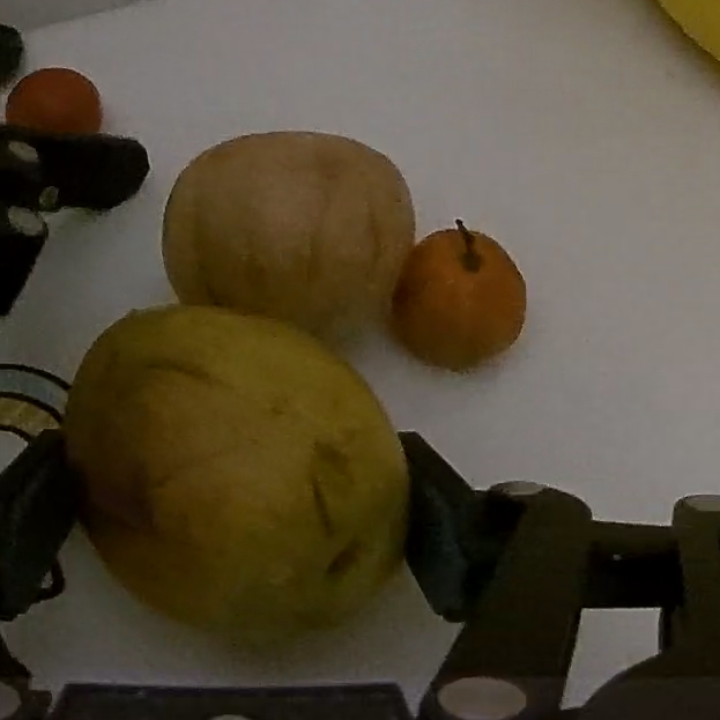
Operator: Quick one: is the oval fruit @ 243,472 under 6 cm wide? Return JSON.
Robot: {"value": true}
